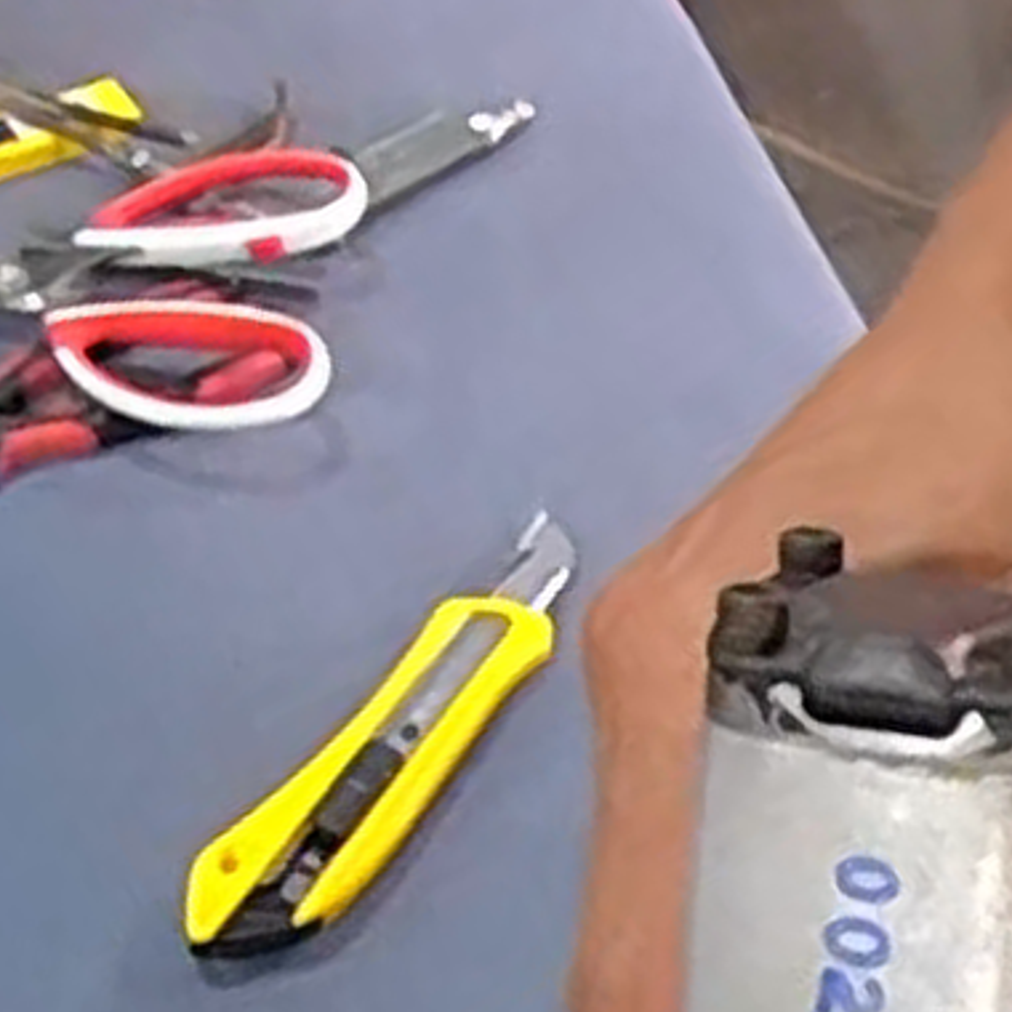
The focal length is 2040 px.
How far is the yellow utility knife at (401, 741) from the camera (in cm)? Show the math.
Opposite edges: (576, 550), (188, 952)
Real size across the line of sight ≈ 15.5 cm
Apparent size = sqrt((576 - 188)^2 + (952 - 550)^2) = 559 px
Distance = focal length * real size / apparent size = 2040 * 15.5 / 559 = 56.6 cm
